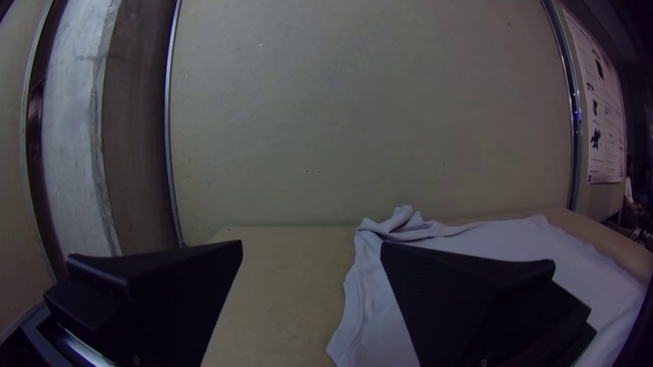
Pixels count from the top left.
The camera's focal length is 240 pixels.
Estimate how far from the lens pixel column 177, row 216 is. In cm, please. -> 59.9
Can you tell me which is farther away, pixel column 496, row 134 or pixel column 502, row 230? -> pixel column 496, row 134
how far away is pixel column 496, row 134 from pixel column 502, row 152
In cm, please. -> 6.0
How far does pixel column 454, row 54 lie from the point of view of this shot? In cm, please. -> 49.0
What distance is there between pixel column 454, row 54 and pixel column 253, row 309? In cm, please. -> 74.2
Can you measure pixel column 502, row 230 to pixel column 420, row 211? In cm, please. -> 23.5
Depth reading at pixel column 420, row 211? In cm, please. -> 57.8
